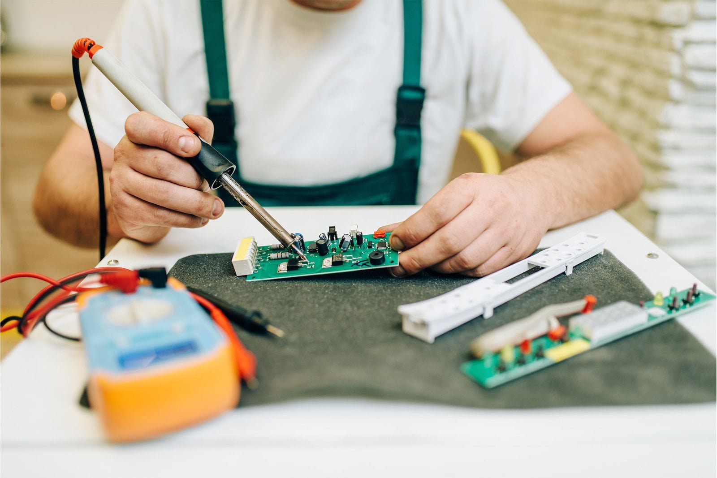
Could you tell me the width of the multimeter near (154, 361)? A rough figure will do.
I'd put it at 8 cm.
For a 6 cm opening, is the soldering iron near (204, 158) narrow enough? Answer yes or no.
Yes.
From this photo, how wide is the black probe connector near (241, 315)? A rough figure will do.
I'd estimate 1 cm.
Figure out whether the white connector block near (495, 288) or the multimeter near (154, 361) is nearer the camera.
I'd say the multimeter.
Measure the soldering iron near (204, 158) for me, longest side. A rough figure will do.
I'd put the soldering iron near (204, 158) at 24 cm.
